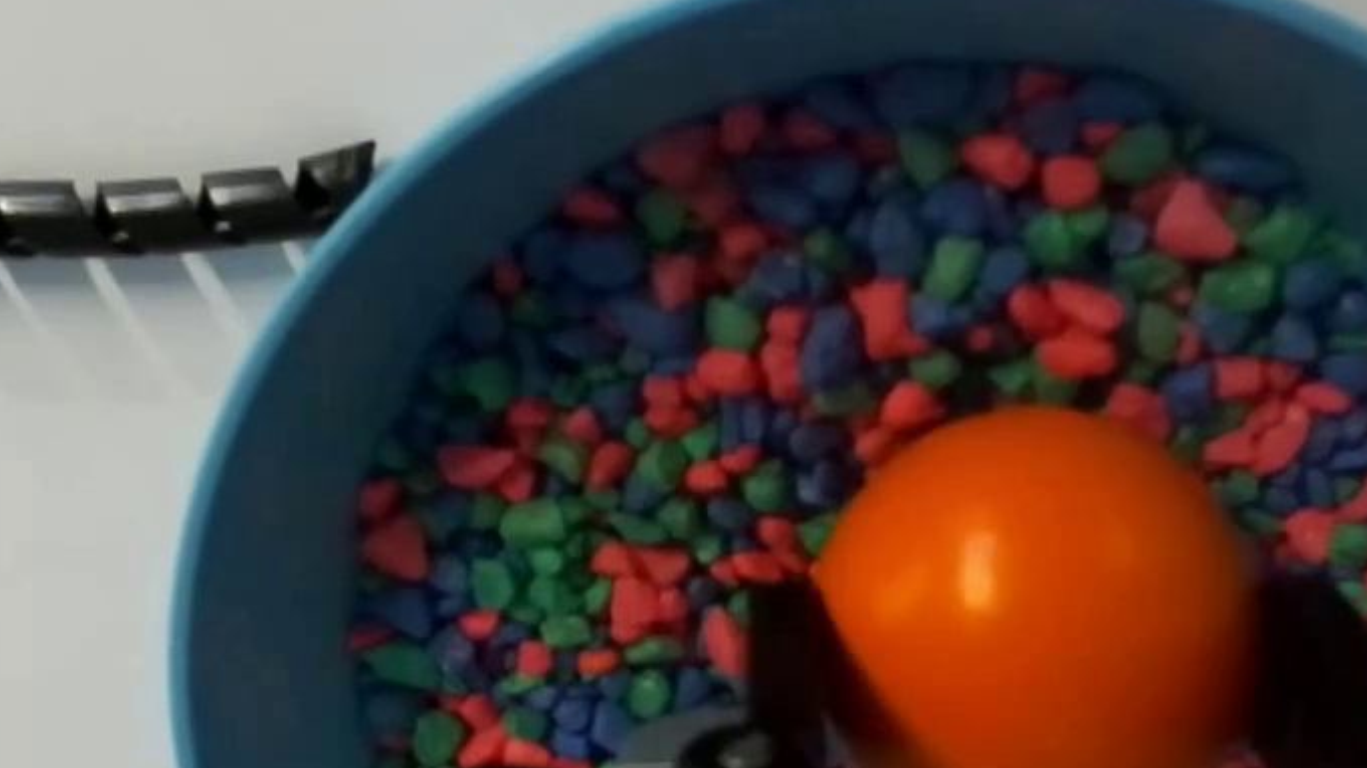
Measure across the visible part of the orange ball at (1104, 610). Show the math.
Real size ≈ 4.5 cm
Edges: (869, 693), (1255, 558)
Size in the image = √((1255 − 869)² + (693 − 558)²) = 409 px
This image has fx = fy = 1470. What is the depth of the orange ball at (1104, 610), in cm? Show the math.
Distance from the camera = focal length × real size / size in the image = 1470 × 4.5 / 409 = 16.2 cm
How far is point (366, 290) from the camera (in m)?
0.158
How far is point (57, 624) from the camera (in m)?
0.236
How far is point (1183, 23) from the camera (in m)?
0.146
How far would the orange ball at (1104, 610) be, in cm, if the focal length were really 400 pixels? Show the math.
Distance from the camera = focal length × real size / size in the image = 400 × 4.5 / 409 = 4.4 cm
